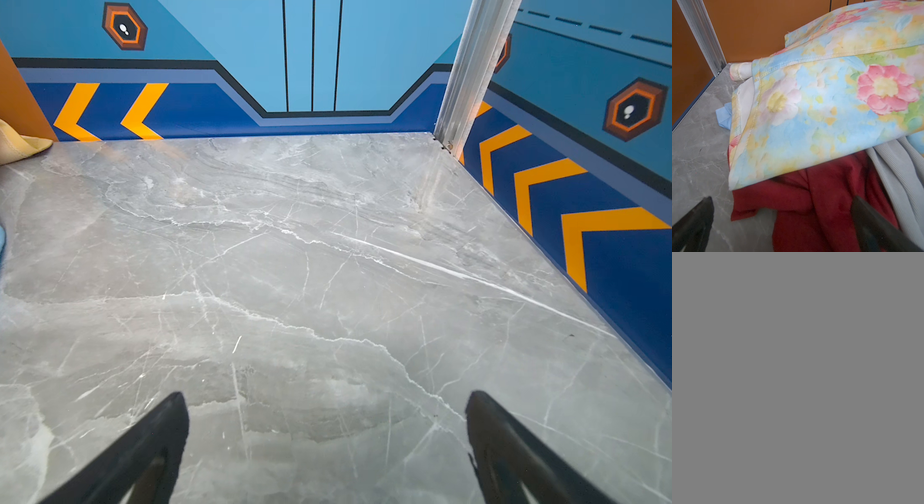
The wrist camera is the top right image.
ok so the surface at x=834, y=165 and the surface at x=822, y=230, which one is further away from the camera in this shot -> The surface at x=834, y=165.
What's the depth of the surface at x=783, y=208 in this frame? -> Roughly 12.9cm.
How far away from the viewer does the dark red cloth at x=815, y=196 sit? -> Roughly 12.9cm.
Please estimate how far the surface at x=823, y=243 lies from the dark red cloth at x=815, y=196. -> Roughly 3.2cm.
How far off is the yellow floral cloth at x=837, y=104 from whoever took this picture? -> Roughly 12.7cm.
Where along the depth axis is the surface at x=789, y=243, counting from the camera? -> Roughly 11.5cm.
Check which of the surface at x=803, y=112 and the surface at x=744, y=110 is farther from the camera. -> The surface at x=744, y=110.
